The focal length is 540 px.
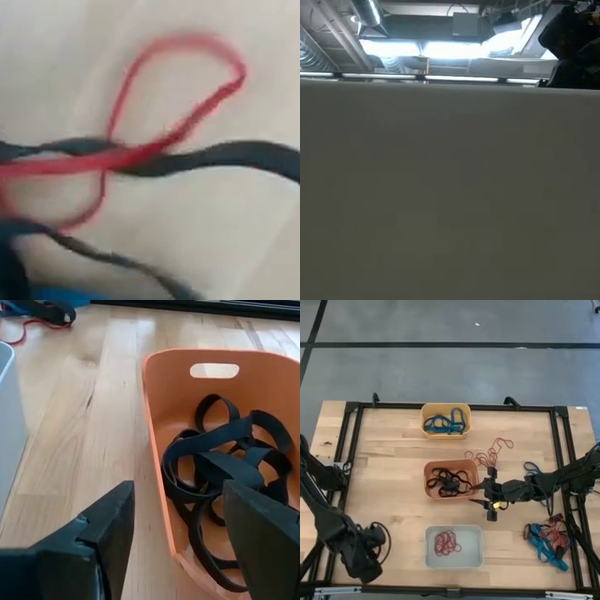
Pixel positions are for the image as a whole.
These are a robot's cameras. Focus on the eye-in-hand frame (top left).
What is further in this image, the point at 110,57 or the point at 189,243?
the point at 189,243

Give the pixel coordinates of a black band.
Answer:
(267,164)

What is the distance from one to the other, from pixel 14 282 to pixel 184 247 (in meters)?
0.056

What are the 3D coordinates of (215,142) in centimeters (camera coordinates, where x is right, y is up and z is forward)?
(2.3, 0.3, 18.6)

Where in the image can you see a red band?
(173,87)

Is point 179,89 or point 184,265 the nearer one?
point 179,89

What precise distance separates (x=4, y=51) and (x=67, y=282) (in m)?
0.081

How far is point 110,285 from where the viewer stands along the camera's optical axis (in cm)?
20.4

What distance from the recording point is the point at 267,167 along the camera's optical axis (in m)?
0.190

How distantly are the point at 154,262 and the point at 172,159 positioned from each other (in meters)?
0.041

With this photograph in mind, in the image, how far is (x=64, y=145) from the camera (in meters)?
0.186

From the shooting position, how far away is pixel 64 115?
0.602 feet

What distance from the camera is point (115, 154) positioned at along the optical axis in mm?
186

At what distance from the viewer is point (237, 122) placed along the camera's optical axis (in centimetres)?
18.4

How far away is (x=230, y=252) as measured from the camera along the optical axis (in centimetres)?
20.1

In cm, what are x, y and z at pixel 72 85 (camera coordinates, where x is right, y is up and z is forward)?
(-2.2, 1.9, 18.0)

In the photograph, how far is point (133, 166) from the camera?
7.40 inches
